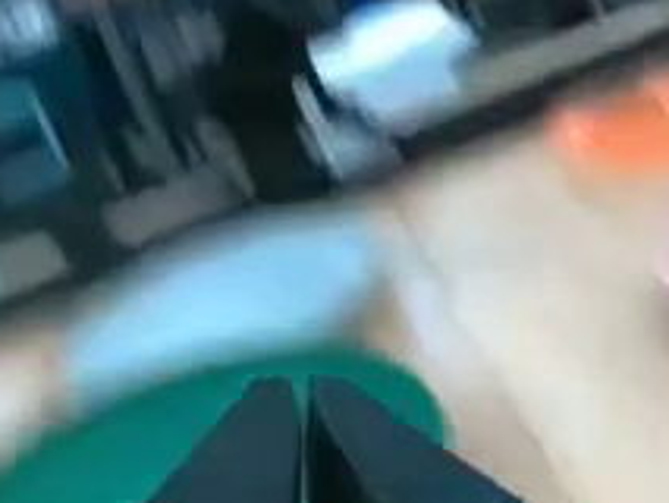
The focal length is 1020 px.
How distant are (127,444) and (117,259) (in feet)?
0.97

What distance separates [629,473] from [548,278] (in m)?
0.17

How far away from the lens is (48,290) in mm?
738

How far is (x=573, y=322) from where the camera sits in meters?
0.48

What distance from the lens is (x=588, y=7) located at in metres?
3.12

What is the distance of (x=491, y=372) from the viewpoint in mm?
466

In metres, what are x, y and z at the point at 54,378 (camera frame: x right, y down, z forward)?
(-0.176, 0.079, 0.619)

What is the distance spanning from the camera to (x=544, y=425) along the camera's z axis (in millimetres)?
417

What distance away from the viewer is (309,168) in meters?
0.75

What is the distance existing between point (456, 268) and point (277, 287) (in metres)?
0.11

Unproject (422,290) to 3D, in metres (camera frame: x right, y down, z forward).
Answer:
(0.045, 0.021, 0.566)

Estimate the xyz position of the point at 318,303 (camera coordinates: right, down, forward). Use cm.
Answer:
(-1.1, 2.9, 58.3)

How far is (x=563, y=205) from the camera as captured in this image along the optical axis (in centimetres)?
60.4

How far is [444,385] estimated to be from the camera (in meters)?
0.47

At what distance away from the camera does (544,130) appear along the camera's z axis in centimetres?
72.9

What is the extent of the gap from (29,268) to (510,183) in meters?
0.36
